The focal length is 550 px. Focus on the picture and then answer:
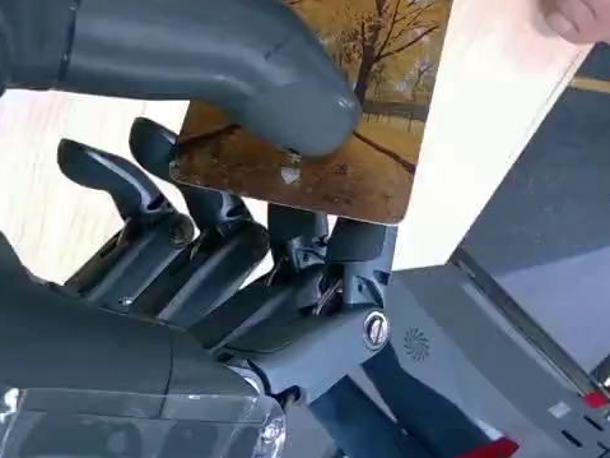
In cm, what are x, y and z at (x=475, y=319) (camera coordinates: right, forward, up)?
(46.2, 146.8, -24.4)

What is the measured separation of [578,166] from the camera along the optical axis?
2642 millimetres

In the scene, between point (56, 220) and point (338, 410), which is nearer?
point (56, 220)

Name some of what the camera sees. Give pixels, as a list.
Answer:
- card [338,65]

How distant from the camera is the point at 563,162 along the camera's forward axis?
2517 millimetres

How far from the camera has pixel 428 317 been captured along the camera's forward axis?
1.446 meters

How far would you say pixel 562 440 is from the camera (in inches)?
46.47

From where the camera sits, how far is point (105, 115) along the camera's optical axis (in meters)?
0.295

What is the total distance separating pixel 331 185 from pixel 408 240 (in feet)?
1.530

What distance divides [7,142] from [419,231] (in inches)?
15.77

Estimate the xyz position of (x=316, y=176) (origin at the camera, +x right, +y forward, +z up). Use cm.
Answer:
(0.3, 11.9, 1.1)

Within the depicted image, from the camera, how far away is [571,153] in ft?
8.216

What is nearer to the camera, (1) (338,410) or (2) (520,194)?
(1) (338,410)

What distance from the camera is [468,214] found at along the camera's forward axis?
608 millimetres

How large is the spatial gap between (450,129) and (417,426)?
4.368 feet

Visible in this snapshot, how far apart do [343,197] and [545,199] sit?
2.843m

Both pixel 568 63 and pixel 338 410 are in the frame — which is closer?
pixel 568 63

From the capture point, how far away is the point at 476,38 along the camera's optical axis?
412mm
